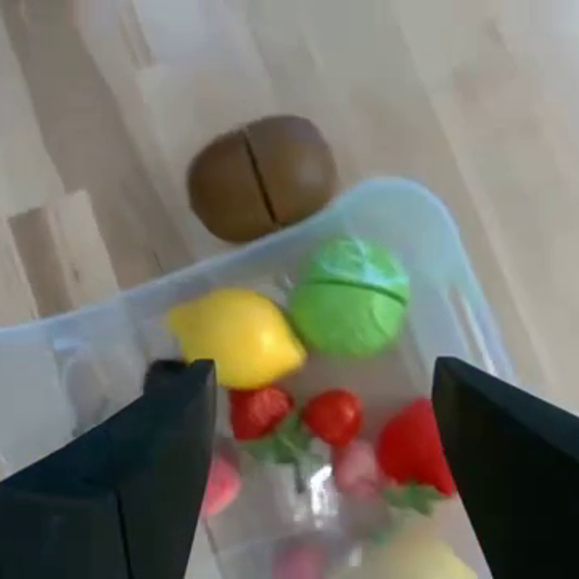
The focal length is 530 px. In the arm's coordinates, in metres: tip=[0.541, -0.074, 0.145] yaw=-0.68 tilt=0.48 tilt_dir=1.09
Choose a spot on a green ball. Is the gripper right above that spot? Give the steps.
Green ball: pixel (351, 296)
Spot straight below the gripper: (332, 364)
Offset right in the image: about 0.008 m
Offset up in the image: about 0.028 m
Image right, in the arm's axes = (cos(yaw), sin(yaw)) = (cos(-0.68), sin(-0.68)) = (0.778, -0.629)
Image up, in the arm's axes = (-sin(yaw), cos(yaw)) = (0.629, 0.778)
Move = offset right * image right + offset up * image up = 0.008 * (0.778, -0.629) + 0.028 * (0.629, 0.778) = (0.024, 0.017) m
Goal = tip + move = (0.541, -0.074) + (0.024, 0.017) = (0.565, -0.057) m
Distance to move = sqrt(0.024^2 + 0.017^2) = 0.029 m
Lined up (within 0.02 m)? 0.029 >= 0.02, so no
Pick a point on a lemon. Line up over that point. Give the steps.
Lemon: pixel (237, 336)
Spot straight below the gripper: (332, 364)
Offset right in the image: about -0.038 m
Offset up in the image: about 0.013 m
Image right, in the arm's axes = (cos(yaw), sin(yaw)) = (cos(-0.68), sin(-0.68)) = (0.778, -0.629)
Image up, in the arm's axes = (-sin(yaw), cos(yaw)) = (0.629, 0.778)
Move = offset right * image right + offset up * image up = -0.038 * (0.778, -0.629) + 0.013 * (0.629, 0.778) = (-0.021, 0.034) m
Goal = tip + move = (0.541, -0.074) + (-0.021, 0.034) = (0.520, -0.040) m
Distance to move = sqrt((-0.021)^2 + 0.034^2) = 0.040 m
Lined up to begin with (within 0.02 m)? 0.040 >= 0.02, so no
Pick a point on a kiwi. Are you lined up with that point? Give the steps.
Kiwi: pixel (259, 174)
Spot straight below the gripper: (332, 364)
Offset right in the image: about -0.029 m
Offset up in the image: about 0.078 m
Image right, in the arm's axes = (cos(yaw), sin(yaw)) = (cos(-0.68), sin(-0.68)) = (0.778, -0.629)
Image up, in the arm's axes = (-sin(yaw), cos(yaw)) = (0.629, 0.778)
Move = offset right * image right + offset up * image up = -0.029 * (0.778, -0.629) + 0.078 * (0.629, 0.778) = (0.026, 0.079) m
Goal = tip + move = (0.541, -0.074) + (0.026, 0.079) = (0.567, 0.005) m
Distance to move = sqrt(0.026^2 + 0.079^2) = 0.083 m
Lined up (within 0.02 m)? 0.083 >= 0.02, so no
